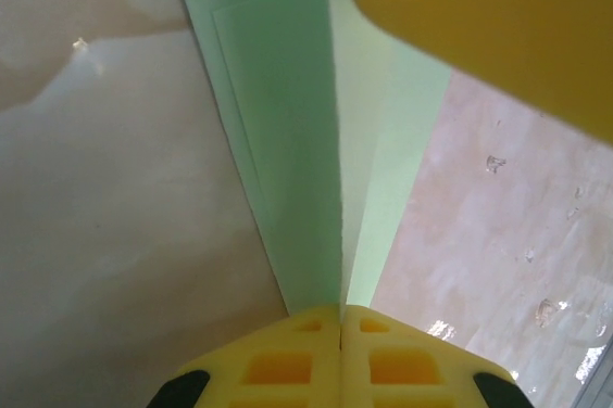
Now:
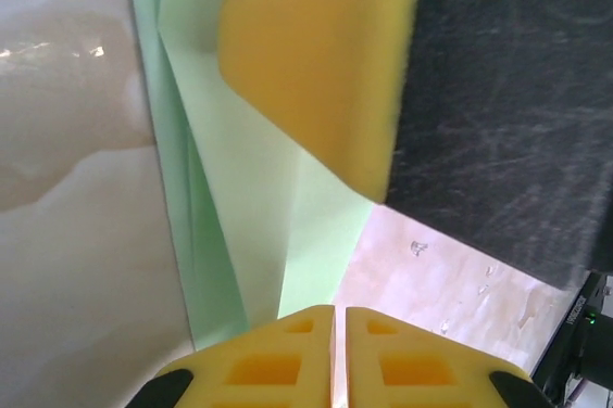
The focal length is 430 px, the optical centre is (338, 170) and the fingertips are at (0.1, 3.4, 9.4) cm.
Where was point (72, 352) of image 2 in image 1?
[108, 276]
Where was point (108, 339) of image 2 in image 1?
[147, 261]
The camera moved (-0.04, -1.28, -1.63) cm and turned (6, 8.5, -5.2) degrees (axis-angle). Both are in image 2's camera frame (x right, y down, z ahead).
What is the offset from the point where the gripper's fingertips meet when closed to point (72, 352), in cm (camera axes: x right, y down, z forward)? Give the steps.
Match in image 1: (108, 276)
Lens distortion: small
Corrected for the turn = (108, 276) rotated by (-6, -8.5, 5.2) degrees = (-4, 311)
Parallax in x = -4 - 72 = -76 px
Pixels from centre = -4 - 338 = -342 px
Depth = (focal length * move right - pixels from centre * move ahead) / parallax = (430 * (-0.04) - (-342) * (-1.63)) / (-76) = (-17.2 - 557.46) / (-76) = -574.66 / (-76) = 7.6 cm
Right of the camera = (x - centre x) * depth / focal length = (72 - 338) * 7.6 / 430 = -4.7 cm
Down from the camera = (y - centre y) * depth / focal length = (352 - 170) * 7.6 / 430 = 3.2 cm
Offset = (right, down, depth) - fingertips = (-4.7, 3.2, 7.6) - (0.1, 3.4, 9.4) = (-4.8, -0.2, -1.8) cm
If I closed now, would that point be between the fingertips? maybe
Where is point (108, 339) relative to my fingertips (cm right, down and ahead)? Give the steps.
Match in image 1: (147, 261)
Lens distortion: small
Corrected for the turn = (147, 261) rotated by (-6, -8.5, 5.2) degrees = (47, 296)
Parallax in x = 47 - 108 = -61 px
Pixels from centre = 47 - 338 = -291 px
Depth = (focal length * move right - pixels from centre * move ahead) / parallax = (430 * (-0.04) - (-291) * (-1.63)) / (-61) = (-17.2 - 474.33) / (-61) = -491.53 / (-61) = 8.1 cm
Right of the camera = (x - centre x) * depth / focal length = (108 - 338) * 8.1 / 430 = -4.3 cm
Down from the camera = (y - centre y) * depth / focal length = (339 - 170) * 8.1 / 430 = 3.2 cm
Offset = (right, down, depth) - fingertips = (-4.3, 3.2, 8.1) - (0.1, 3.4, 9.4) = (-4.4, -0.2, -1.3) cm
If I closed now, would that point be between the fingertips? maybe
